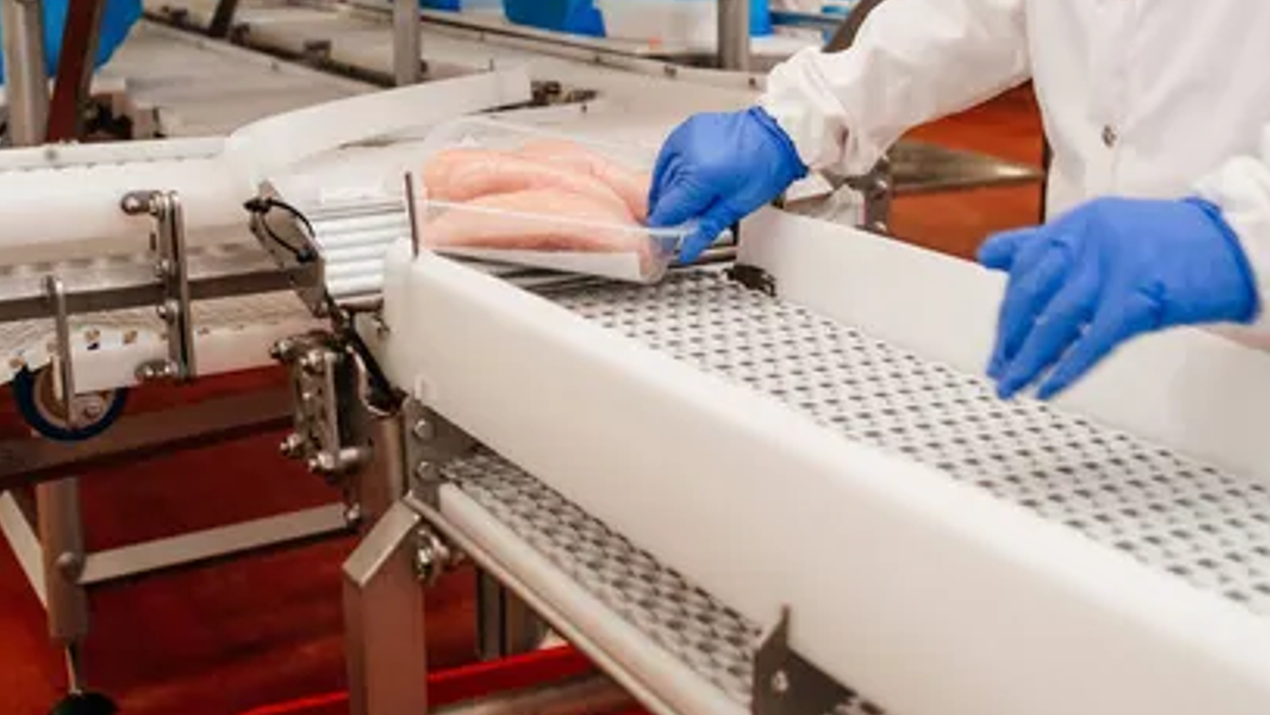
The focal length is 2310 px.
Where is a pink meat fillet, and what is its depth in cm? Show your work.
Pixel: (538, 226)
Opposite edges: (429, 223), (650, 241)
Apparent span = sqrt((650 - 429)^2 + (241 - 223)^2) = 222 px
Actual span: about 16.8 cm
Distance = focal length * actual span / apparent span = 2310 * 16.8 / 222 = 174.8 cm
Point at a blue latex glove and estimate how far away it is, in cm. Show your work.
Pixel: (1112, 285)
Opposite edges: (1000, 326), (1237, 241)
Apparent span = sqrt((1237 - 1000)^2 + (326 - 241)^2) = 252 px
Actual span: about 16.2 cm
Distance = focal length * actual span / apparent span = 2310 * 16.2 / 252 = 148.5 cm
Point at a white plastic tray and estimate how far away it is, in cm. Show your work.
Pixel: (544, 226)
Opposite edges: (419, 167), (675, 254)
Apparent span = sqrt((675 - 419)^2 + (254 - 167)^2) = 270 px
Actual span: about 20.7 cm
Distance = focal length * actual span / apparent span = 2310 * 20.7 / 270 = 177.1 cm
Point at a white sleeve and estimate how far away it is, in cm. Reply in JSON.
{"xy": [915, 51], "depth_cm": 203.1}
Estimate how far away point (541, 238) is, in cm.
174.4
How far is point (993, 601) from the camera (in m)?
1.249
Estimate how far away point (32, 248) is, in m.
2.019
